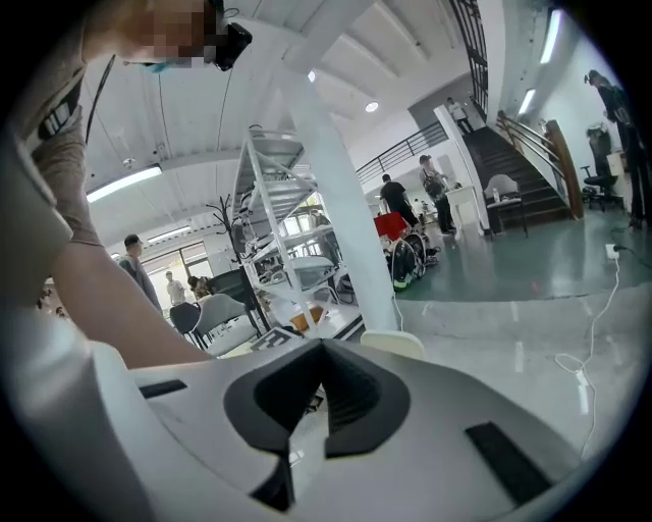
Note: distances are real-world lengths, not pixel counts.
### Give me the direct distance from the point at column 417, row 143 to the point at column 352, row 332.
Approximately 6.00 m.

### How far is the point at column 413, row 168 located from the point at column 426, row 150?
Approximately 0.76 m.

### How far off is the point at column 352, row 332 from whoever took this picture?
Approximately 1.18 m.

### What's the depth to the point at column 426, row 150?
Approximately 3.80 m.

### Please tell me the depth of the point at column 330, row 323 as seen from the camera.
Approximately 1.28 m.

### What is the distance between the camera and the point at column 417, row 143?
Approximately 3.93 m.

